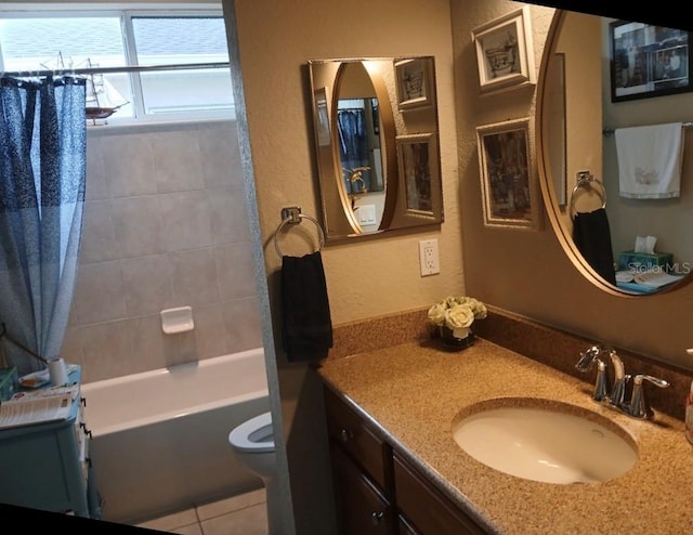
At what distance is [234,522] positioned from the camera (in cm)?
270

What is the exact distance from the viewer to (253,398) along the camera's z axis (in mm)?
2977

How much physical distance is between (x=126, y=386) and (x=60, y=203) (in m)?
1.23

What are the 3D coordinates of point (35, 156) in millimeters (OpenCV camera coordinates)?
(-1368, -488, 2588)

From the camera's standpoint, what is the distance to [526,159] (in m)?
1.61

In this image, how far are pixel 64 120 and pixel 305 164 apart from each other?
4.92 feet

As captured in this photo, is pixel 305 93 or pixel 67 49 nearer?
pixel 305 93

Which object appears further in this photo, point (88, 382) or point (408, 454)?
point (88, 382)

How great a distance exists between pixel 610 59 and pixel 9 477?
231 centimetres

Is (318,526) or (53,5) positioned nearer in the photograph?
(318,526)

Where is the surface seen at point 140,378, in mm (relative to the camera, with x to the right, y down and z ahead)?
(-1197, 644, 3418)

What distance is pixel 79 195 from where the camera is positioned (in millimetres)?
2656

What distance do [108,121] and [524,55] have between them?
2.55 meters

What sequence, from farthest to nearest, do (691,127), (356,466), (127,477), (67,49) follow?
(67,49) → (127,477) → (356,466) → (691,127)

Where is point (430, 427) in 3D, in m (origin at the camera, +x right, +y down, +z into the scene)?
(0.19, 0.36, 1.34)

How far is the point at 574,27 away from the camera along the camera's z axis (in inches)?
54.9

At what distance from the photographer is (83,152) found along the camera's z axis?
2674 mm

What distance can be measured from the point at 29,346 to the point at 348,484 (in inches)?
67.4

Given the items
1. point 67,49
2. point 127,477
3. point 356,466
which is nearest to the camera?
point 356,466

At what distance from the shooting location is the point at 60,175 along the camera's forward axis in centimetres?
262

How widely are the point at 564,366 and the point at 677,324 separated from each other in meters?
0.36

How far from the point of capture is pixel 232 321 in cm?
364

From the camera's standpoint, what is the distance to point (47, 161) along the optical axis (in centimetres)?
260
